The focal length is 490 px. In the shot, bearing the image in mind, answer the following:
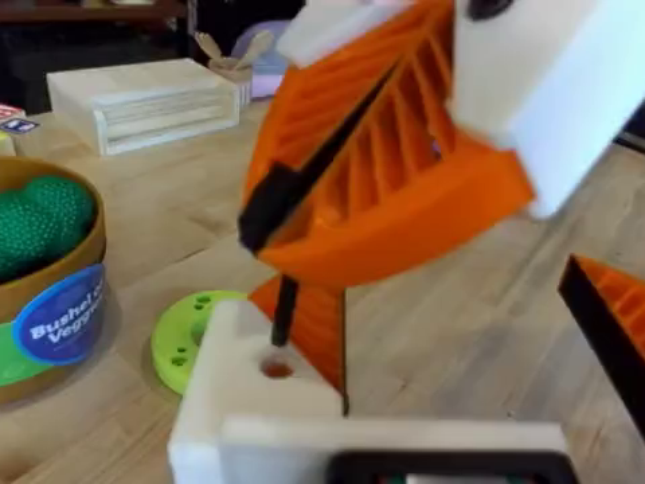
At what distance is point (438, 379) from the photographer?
0.360 metres

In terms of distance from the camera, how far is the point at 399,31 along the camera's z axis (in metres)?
0.152

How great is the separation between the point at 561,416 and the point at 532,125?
1.043 feet

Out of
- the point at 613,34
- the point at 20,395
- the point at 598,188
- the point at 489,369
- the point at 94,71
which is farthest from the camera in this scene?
the point at 598,188

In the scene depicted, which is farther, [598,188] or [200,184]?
[598,188]

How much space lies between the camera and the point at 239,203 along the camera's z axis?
50.8cm

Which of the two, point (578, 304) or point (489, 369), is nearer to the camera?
point (578, 304)

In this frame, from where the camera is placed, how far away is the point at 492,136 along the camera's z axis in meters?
0.103

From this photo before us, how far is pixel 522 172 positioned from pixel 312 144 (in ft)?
0.220

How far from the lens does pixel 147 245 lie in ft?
1.422

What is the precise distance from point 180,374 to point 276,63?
53.9 cm

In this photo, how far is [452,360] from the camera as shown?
37.7 cm

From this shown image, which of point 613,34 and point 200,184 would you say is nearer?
point 613,34

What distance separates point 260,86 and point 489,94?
2.157ft

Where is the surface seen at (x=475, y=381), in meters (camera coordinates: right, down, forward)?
(0.115, 0.105, 0.364)

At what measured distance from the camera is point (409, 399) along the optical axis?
0.342 metres

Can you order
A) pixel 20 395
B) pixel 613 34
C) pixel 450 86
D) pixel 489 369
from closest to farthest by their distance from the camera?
pixel 613 34
pixel 450 86
pixel 20 395
pixel 489 369

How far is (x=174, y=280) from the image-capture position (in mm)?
402

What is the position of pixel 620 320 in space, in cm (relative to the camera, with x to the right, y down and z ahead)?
(6.7, 1.8, 10.7)

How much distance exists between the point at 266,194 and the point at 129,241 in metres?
0.321

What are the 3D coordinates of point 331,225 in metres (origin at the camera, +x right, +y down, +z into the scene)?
(0.002, -0.004, 0.130)

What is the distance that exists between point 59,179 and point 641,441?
16.80 inches

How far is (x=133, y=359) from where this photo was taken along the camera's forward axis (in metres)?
0.335
